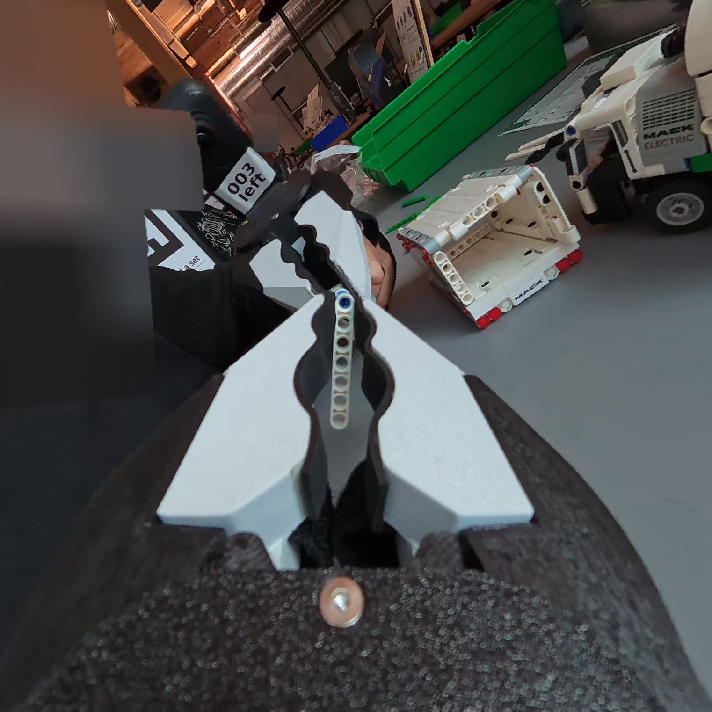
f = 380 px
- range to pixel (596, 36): 44.8cm
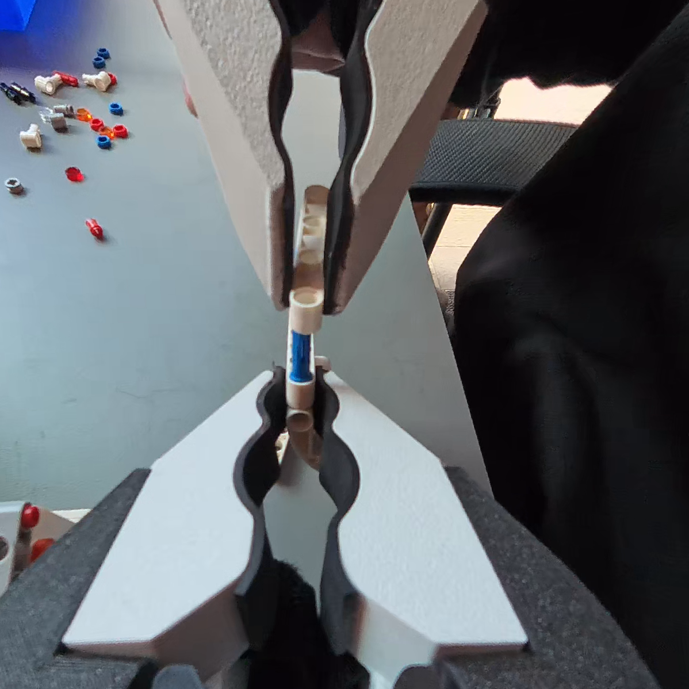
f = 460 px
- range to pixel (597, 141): 27.4cm
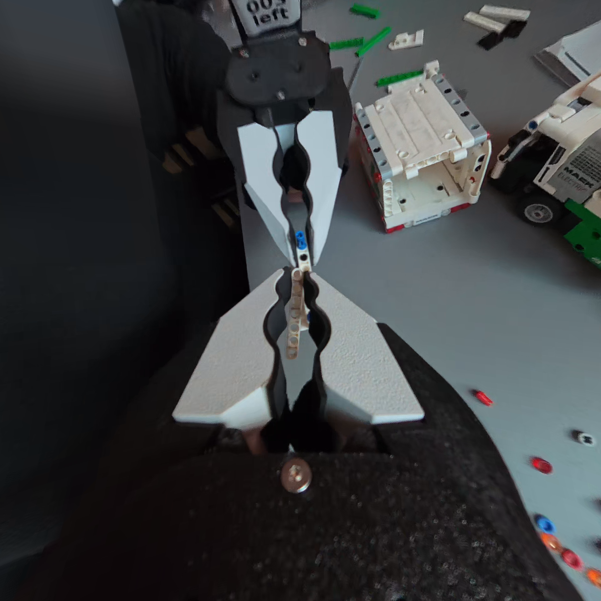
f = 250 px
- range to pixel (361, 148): 24.3cm
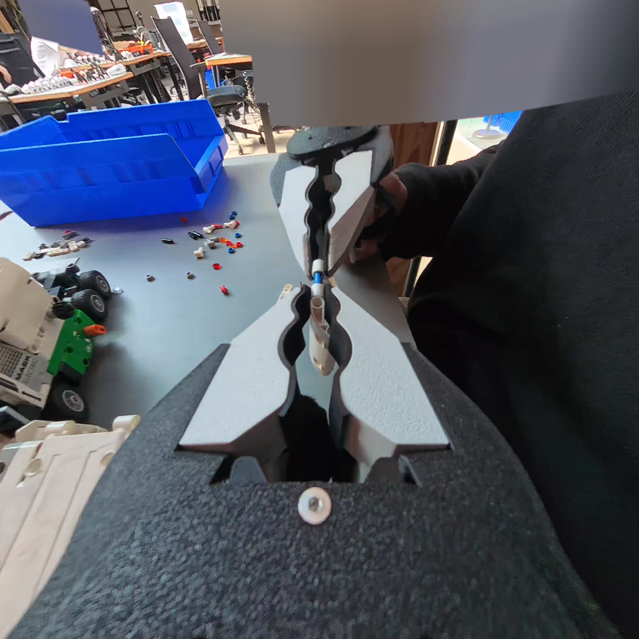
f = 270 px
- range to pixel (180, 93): 417.4cm
